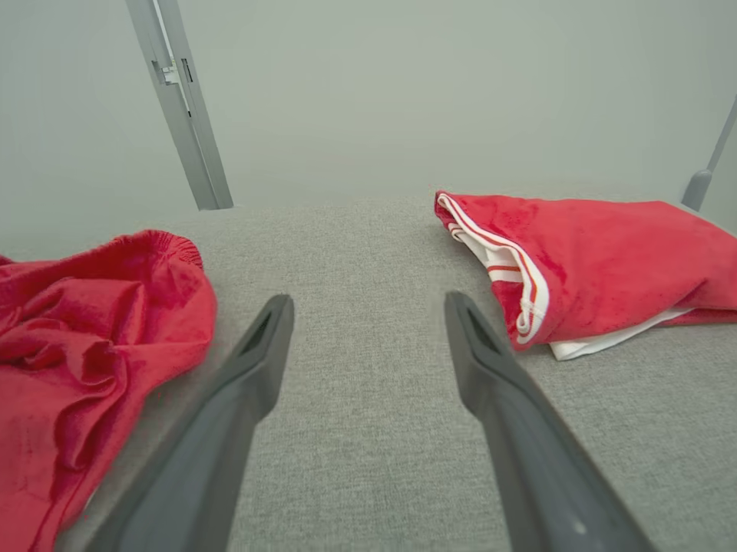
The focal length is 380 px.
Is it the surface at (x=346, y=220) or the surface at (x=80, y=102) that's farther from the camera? surface at (x=80, y=102)
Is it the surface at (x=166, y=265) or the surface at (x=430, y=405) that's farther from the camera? surface at (x=166, y=265)
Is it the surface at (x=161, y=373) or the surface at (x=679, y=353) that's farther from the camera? surface at (x=679, y=353)
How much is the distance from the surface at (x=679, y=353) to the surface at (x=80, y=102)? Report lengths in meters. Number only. 0.850
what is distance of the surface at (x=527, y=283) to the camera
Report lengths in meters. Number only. 0.207
